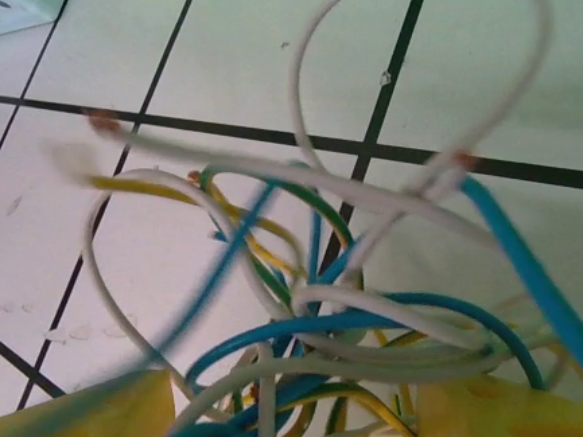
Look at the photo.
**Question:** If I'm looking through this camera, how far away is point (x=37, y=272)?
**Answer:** Approximately 8.1 in.

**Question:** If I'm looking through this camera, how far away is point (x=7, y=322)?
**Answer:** Approximately 8.1 in.

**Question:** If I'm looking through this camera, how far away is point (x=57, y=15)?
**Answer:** Approximately 10.3 in.

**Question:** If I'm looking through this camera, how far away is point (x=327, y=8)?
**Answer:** Approximately 6.2 in.

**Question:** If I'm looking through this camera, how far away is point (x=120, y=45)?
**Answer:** Approximately 8.8 in.

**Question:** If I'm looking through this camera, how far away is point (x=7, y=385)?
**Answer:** Approximately 7.6 in.

